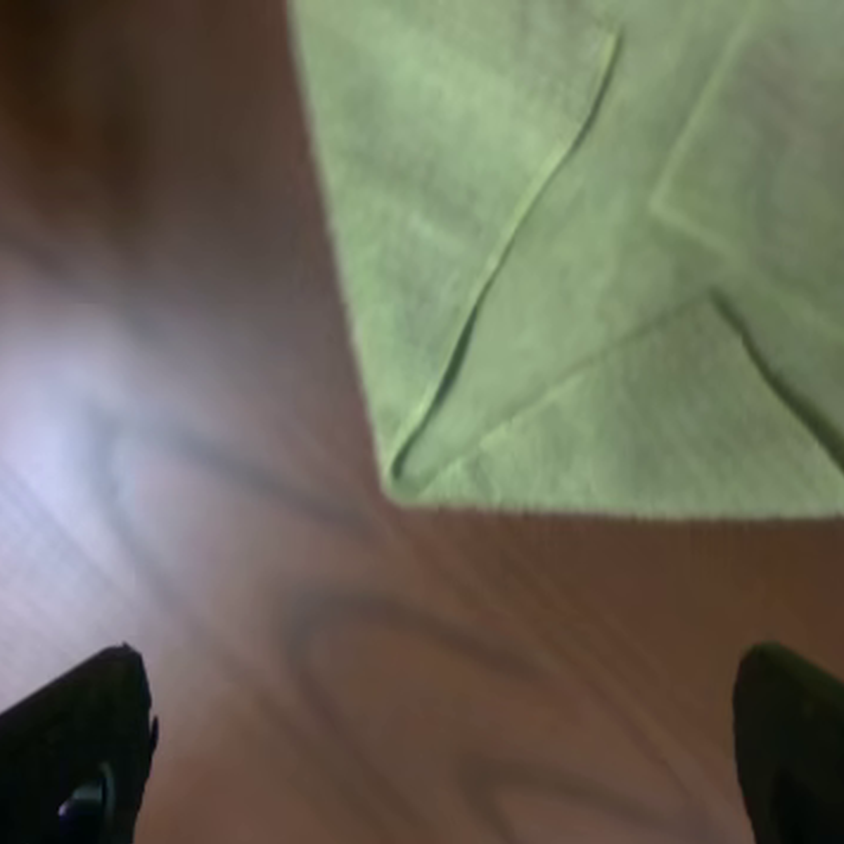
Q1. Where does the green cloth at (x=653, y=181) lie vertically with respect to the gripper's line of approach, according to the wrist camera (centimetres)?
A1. 3.9 centimetres up.

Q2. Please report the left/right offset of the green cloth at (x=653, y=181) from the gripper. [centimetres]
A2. 7.2 centimetres to the right.

